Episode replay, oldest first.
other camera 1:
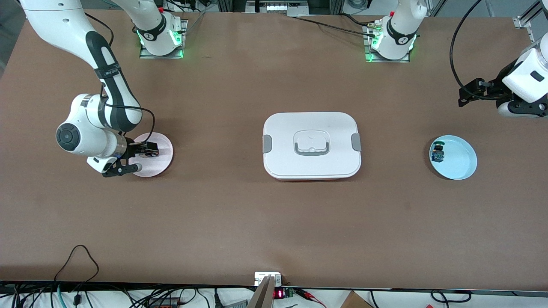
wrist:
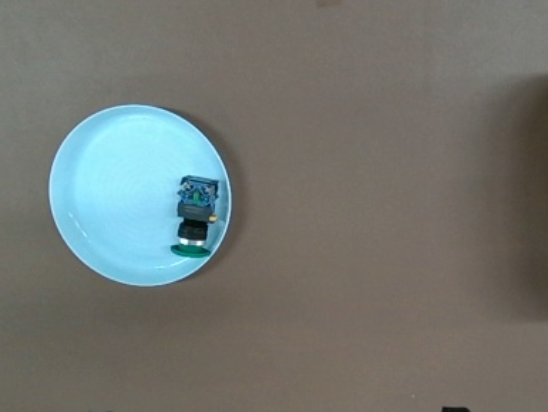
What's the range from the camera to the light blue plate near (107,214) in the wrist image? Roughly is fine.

578 mm.

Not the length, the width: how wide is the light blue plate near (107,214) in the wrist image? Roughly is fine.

187 mm.

